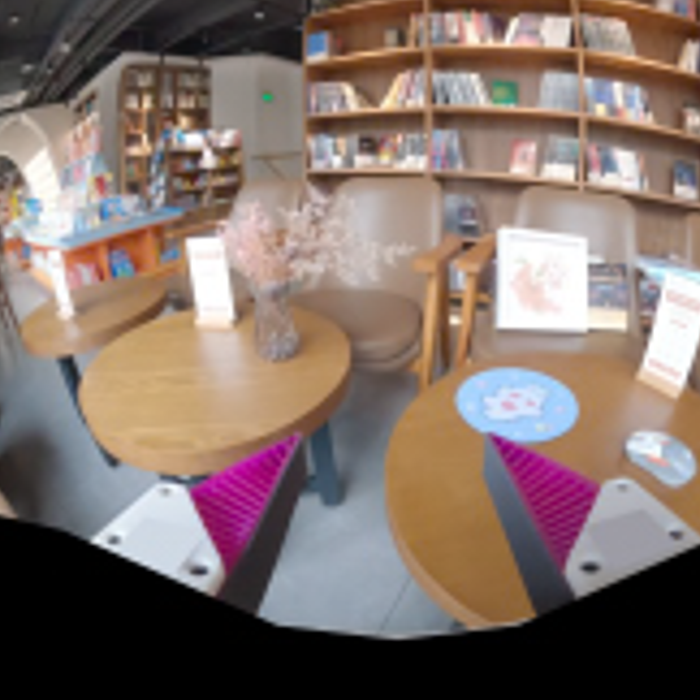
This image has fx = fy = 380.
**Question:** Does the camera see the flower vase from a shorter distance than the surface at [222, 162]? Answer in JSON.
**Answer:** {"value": true}

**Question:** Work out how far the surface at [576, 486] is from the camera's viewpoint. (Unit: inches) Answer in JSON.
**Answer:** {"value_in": 3.9}

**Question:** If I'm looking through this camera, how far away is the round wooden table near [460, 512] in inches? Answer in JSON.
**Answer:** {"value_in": 15.8}

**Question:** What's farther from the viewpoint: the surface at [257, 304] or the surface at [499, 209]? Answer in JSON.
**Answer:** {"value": "surface at [499, 209]"}

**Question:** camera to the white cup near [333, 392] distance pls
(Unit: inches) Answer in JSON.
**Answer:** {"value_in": null}

